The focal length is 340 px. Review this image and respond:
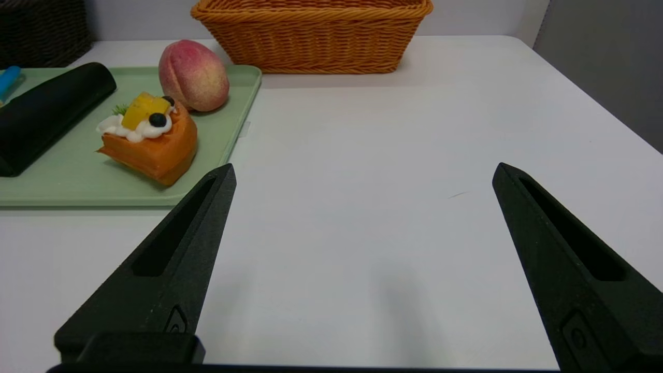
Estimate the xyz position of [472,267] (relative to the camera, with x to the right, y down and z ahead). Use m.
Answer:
(0.091, 0.052, 0.222)

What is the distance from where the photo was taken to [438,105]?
0.391m

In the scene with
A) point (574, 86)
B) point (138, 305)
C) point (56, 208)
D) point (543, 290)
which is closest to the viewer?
point (138, 305)

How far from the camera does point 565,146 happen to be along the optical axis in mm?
324

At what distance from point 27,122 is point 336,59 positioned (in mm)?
338

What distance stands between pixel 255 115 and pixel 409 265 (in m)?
0.248

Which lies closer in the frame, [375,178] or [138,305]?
[138,305]

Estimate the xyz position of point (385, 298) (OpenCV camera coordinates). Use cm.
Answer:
(3.1, 6.7, 20.6)

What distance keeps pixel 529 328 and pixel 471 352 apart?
0.039 m

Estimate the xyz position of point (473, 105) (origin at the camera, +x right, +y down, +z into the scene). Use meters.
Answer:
(0.161, -0.096, 0.389)

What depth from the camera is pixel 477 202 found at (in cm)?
26.8

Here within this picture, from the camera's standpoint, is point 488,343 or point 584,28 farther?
point 584,28

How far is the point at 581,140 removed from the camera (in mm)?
331

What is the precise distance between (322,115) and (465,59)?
26.1cm

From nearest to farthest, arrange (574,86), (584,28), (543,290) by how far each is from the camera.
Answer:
1. (543,290)
2. (574,86)
3. (584,28)

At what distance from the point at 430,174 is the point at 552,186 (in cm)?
10.1

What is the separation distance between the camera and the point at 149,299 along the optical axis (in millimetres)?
66

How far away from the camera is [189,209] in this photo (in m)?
0.094

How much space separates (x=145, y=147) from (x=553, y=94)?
45.1cm

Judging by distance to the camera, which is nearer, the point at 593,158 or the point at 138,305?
the point at 138,305

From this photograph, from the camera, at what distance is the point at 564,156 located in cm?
31.2

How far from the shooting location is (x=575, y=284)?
0.074m

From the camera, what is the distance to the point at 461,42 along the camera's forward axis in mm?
553
